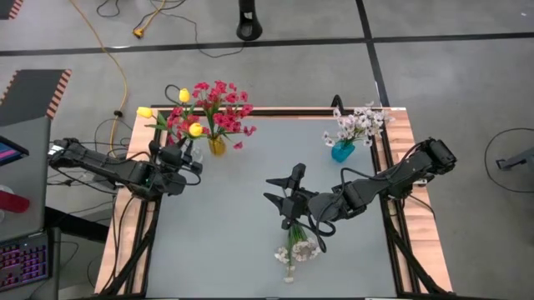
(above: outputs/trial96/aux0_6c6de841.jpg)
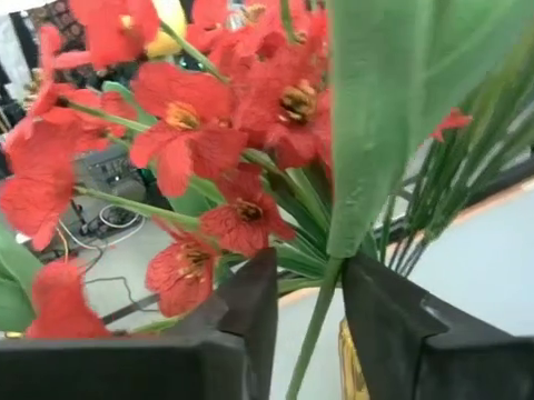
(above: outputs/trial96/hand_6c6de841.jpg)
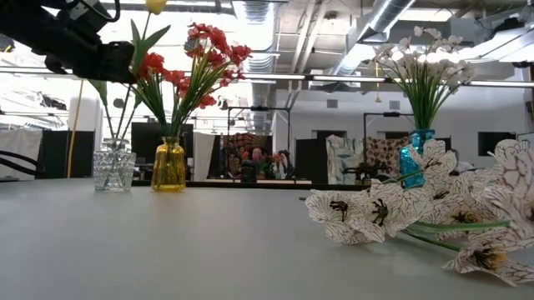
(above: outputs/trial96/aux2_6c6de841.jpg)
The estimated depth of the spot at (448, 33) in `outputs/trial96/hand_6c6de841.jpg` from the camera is 7.2 centimetres.
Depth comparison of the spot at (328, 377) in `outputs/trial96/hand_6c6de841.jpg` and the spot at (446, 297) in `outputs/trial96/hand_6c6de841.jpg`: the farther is the spot at (446, 297) in `outputs/trial96/hand_6c6de841.jpg`.
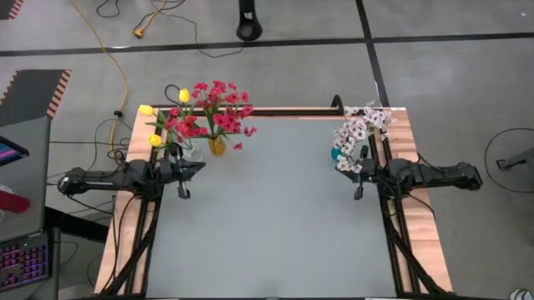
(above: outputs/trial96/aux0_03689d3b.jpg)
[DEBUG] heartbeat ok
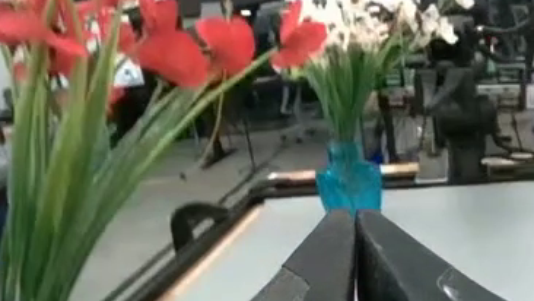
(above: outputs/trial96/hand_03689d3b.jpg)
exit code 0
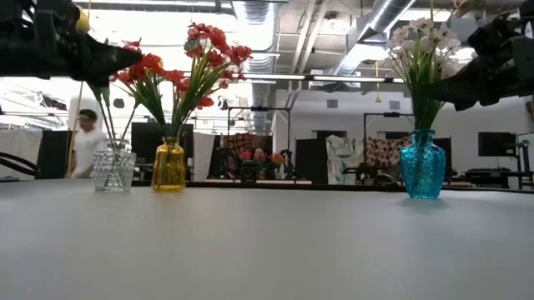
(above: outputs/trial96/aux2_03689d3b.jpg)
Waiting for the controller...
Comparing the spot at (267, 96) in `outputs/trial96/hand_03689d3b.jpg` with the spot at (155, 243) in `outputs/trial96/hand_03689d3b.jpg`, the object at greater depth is the spot at (267, 96) in `outputs/trial96/hand_03689d3b.jpg`.
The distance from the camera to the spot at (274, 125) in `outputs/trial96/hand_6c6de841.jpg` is 9.1 centimetres.
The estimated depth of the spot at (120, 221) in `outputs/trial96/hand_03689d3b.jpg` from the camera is 370.5 centimetres.
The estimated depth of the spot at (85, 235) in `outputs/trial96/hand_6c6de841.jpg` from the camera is 273.0 centimetres.
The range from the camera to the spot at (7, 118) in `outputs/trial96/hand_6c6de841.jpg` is 224.7 centimetres.
